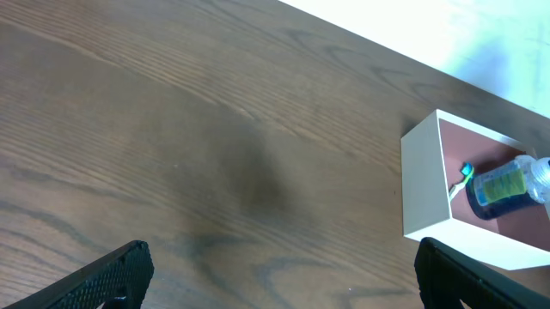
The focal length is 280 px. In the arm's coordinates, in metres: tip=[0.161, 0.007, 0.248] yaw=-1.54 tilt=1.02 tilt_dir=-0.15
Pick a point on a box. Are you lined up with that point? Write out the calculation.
Box: pixel (507, 240)
Spot straight below the gripper: (209, 299)
Error right in the picture ≈ 0.368 m
Error up in the picture ≈ 0.071 m
Picture right, in the arm's axes = (cos(yaw), sin(yaw)) = (cos(-1.54), sin(-1.54)) = (0.031, -1.000)
Picture up, in the arm's axes = (-sin(yaw), cos(yaw)) = (1.000, 0.031)
Move = error right * picture right + error up * picture up = 0.368 * (0.031, -1.000) + 0.071 * (1.000, 0.031) = (0.082, -0.366) m
New position = tip + move = (0.161, 0.007) + (0.082, -0.366) = (0.243, -0.359) m
Length of the move = sqrt(0.082^2 + (-0.366)^2) = 0.375 m
Lined up (within 0.02 m)? 0.375 >= 0.02, so no
